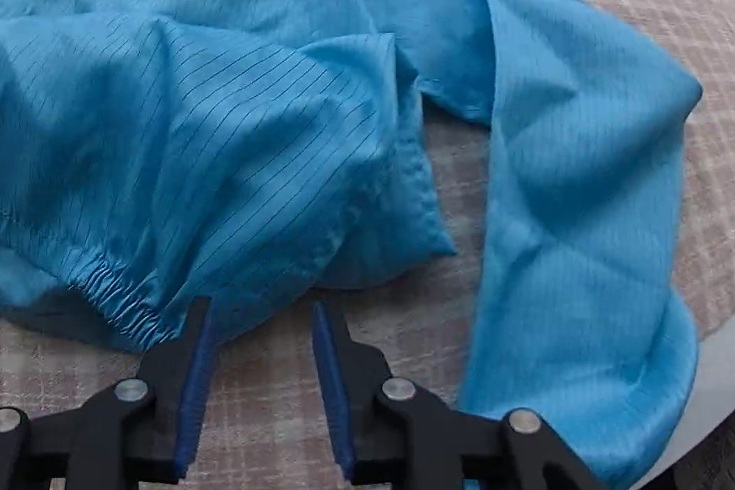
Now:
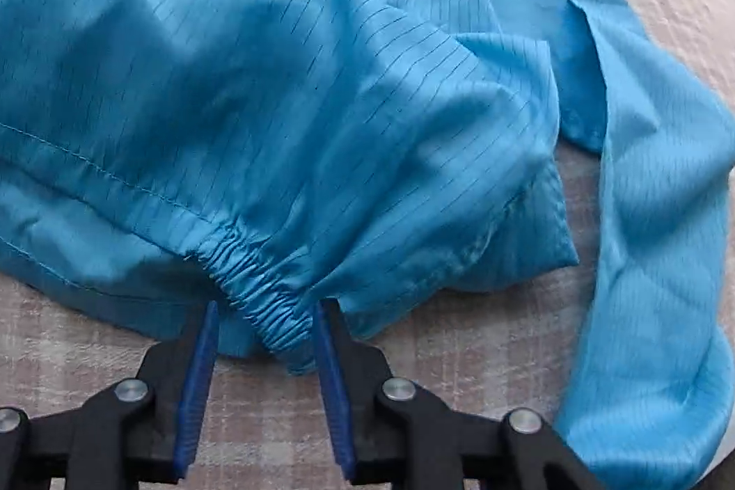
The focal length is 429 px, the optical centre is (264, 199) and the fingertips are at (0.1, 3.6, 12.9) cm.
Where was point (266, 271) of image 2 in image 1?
[130, 293]
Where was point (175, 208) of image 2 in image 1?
[66, 247]
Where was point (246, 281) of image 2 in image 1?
[115, 302]
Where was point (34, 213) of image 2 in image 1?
out of view
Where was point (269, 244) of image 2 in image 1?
[127, 270]
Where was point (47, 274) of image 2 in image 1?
out of view
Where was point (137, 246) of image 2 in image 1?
[44, 278]
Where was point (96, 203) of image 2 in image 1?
[17, 247]
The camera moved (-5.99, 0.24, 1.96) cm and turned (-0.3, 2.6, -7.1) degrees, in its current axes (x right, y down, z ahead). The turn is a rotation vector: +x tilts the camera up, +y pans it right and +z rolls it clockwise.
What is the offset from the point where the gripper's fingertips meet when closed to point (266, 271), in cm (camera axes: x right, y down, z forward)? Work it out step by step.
Match in image 1: (130, 293)
Lens distortion: small
Without the rotation = (130, 293) rotated by (0.3, -2.6, 7.1) degrees = (98, 273)
Parallax in x = 98 − 266 = -168 px
Pixels from centre = 98 − 264 = -166 px
Depth = (focal length × move right − pixels from centre × move ahead) / parallax = (429 × (-5.99) − (-166) × 1.96) / (-168) = (-2569.71 − (-325.36)) / (-168) = -2244.35 / (-168) = 13.4 cm
Right of the camera = (x − centre x) × depth / focal length = (266 − 264) × 13.4 / 429 = 0.1 cm
Down from the camera = (y − centre y) × depth / focal length = (271 − 199) × 13.4 / 429 = 2.2 cm
Offset = (right, down, depth) − fingertips = (0.1, 2.2, 13.4) − (0.1, 3.6, 12.9) = (0.0, -1.4, 0.5) cm
Would closing now pinch that exact spot? maybe
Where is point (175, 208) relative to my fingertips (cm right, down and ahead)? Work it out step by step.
Match in image 1: (66, 247)
Lens distortion: too large to triangulate
Estimated depth ≈ 14.7 cm
Right of the camera = (x − centre x) × depth / focal length = (175 − 264) × 14.7 / 429 = -3.0 cm
Down from the camera = (y − centre y) × depth / focal length = (208 − 199) × 14.7 / 429 = 0.3 cm
Offset = (right, down, depth) − fingertips = (-3.0, 0.3, 14.7) − (0.1, 3.6, 12.9) = (-3.1, -3.3, 1.8) cm
Would closing now pinch that exact spot? no
